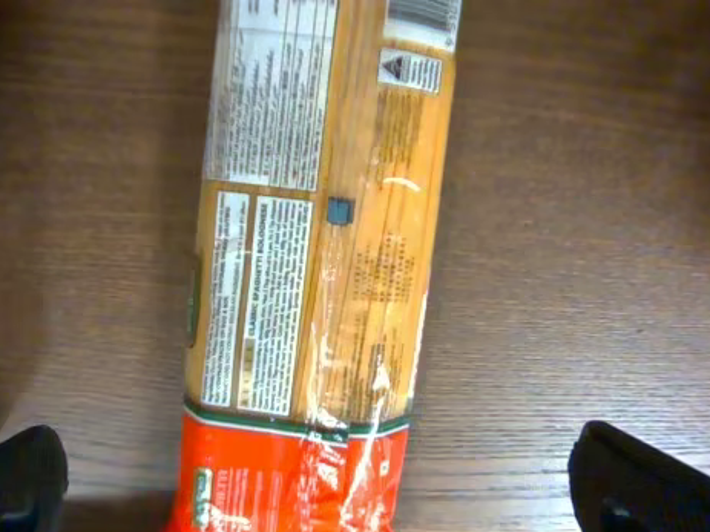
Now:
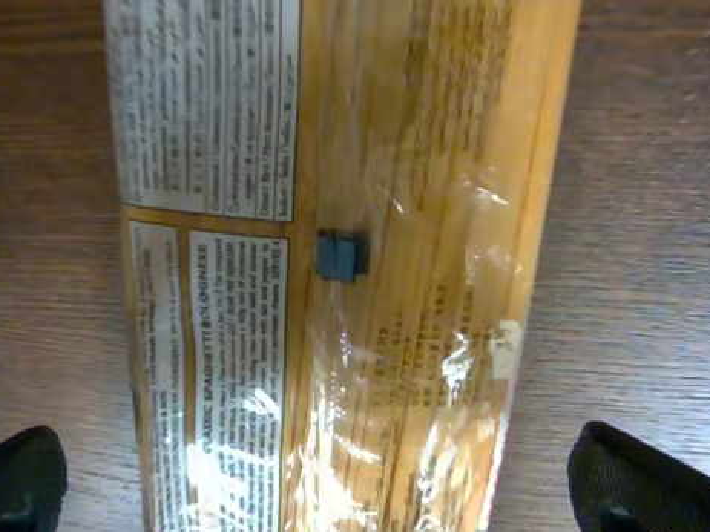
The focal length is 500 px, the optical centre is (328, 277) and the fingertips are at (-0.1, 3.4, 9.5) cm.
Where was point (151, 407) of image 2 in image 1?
[215, 308]
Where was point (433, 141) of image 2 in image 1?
[387, 156]
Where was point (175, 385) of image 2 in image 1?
[234, 292]
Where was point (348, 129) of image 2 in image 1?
[347, 147]
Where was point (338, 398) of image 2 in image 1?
[335, 293]
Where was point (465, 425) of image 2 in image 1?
[401, 315]
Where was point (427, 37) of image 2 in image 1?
[384, 108]
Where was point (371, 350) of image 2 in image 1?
[353, 266]
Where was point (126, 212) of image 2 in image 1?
[216, 186]
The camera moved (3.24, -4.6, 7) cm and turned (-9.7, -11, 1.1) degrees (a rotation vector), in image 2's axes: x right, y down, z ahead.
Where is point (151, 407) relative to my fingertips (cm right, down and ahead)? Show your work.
In image 1: (215, 308)
Lens distortion: small
Without the rotation = (215, 308) rotated by (9.7, 11, -1.1) degrees = (313, 224)
Disparity in y = 224 - 407 = -183 px
Pixels from centre = 224 - 277 = -53 px
Depth = (focal length * move down - pixels from centre * move ahead) / disparity = (500 * (-4.6) - (-53) * 7) / (-183) = (-2300 - (-371)) / (-183) = -1929 / (-183) = 10.5 cm
Right of the camera = (x - centre x) * depth / focal length = (151 - 328) * 10.5 / 500 = -3.7 cm
Down from the camera = (y - centre y) * depth / focal length = (407 - 277) * 10.5 / 500 = 2.7 cm
From the fingertips = (right, down, depth) - fingertips = (-3.7, 2.7, 10.5) - (-0.1, 3.4, 9.5) = (-3.6, -0.7, 1.0) cm
Between the fingers? maybe
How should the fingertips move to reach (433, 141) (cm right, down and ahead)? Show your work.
In image 1: (387, 156)
Lens distortion: small
Without the rotation = (387, 156) rotated by (9.7, 11, -1.1) degrees = (491, 51)
Disparity in y = 51 - 141 = -90 px
Pixels from centre = 51 - 277 = -226 px
Depth = (focal length * move down - pixels from centre * move ahead) / disparity = (500 * (-4.6) - (-226) * 7) / (-90) = (-2300 - (-1582)) / (-90) = -718 / (-90) = 8.0 cm
Right of the camera = (x - centre x) * depth / focal length = (433 - 328) * 8.0 / 500 = 1.7 cm
Down from the camera = (y - centre y) * depth / focal length = (141 - 277) * 8.0 / 500 = -2.2 cm
From the fingertips = (right, down, depth) - fingertips = (1.7, -2.2, 8.0) - (-0.1, 3.4, 9.5) = (1.8, -5.6, -1.5) cm
Between the fingers? no
